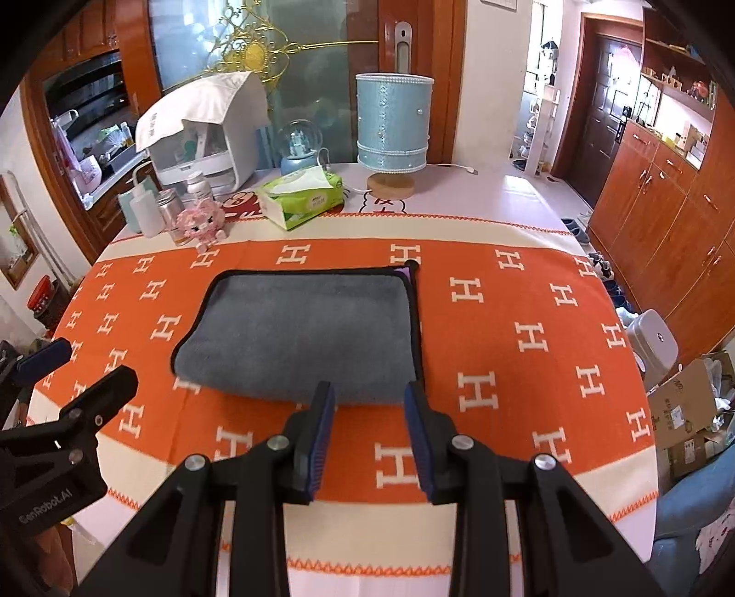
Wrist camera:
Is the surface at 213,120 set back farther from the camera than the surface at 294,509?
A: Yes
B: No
A
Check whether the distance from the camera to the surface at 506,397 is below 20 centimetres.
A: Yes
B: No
B
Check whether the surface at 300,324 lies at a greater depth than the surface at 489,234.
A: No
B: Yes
A
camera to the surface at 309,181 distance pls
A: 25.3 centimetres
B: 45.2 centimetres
B
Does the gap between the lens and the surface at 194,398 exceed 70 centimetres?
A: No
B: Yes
A
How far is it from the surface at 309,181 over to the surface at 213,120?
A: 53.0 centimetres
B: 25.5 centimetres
B
